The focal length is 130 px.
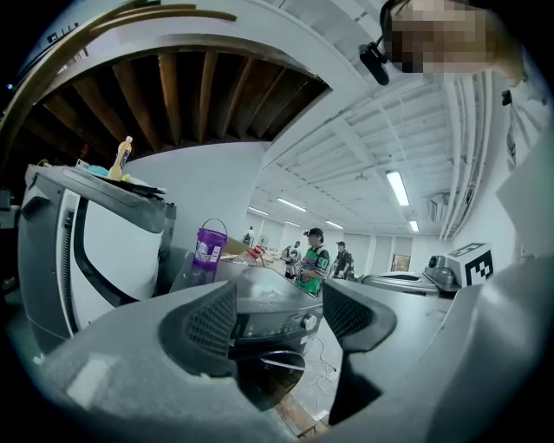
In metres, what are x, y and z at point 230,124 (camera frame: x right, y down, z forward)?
(-0.590, -1.216, 1.362)

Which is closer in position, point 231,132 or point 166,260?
point 166,260

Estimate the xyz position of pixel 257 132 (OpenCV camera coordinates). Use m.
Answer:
(-0.273, -1.266, 1.628)

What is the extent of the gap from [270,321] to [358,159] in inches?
95.06

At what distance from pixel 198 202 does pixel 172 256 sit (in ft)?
2.416

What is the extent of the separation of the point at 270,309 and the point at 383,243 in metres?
6.096

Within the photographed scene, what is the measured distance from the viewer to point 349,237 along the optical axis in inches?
217.45

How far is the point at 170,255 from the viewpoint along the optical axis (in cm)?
130.0

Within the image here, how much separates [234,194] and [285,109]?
50.84 inches

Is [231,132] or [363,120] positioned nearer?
[363,120]

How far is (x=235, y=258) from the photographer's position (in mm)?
1108

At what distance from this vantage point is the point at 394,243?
4.196 m

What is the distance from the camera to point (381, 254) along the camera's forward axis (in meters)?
4.438

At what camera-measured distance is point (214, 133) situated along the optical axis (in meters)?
1.380

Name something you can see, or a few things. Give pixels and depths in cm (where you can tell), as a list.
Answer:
- round door (270, 375)
- knob (305, 322): 42.8 cm
- control panel (268, 327): 35.1 cm

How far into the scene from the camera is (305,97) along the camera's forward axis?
3.504 ft

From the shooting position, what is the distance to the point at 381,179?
70.23 inches

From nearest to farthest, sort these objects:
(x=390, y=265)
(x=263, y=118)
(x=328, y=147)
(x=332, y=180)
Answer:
(x=263, y=118)
(x=328, y=147)
(x=332, y=180)
(x=390, y=265)
